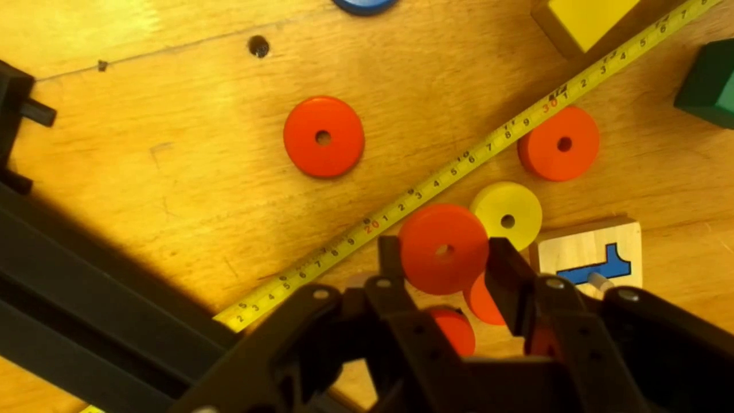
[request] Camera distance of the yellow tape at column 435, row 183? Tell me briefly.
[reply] The depth is 19.9 cm.
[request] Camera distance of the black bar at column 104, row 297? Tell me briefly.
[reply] The depth is 18.5 cm.
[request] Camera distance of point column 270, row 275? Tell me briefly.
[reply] The depth is 21.6 cm.
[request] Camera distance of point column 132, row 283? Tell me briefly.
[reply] The depth is 18.8 cm.
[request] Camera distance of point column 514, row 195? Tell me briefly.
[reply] The depth is 20.4 cm.
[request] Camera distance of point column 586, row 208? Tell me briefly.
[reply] The depth is 21.9 cm.
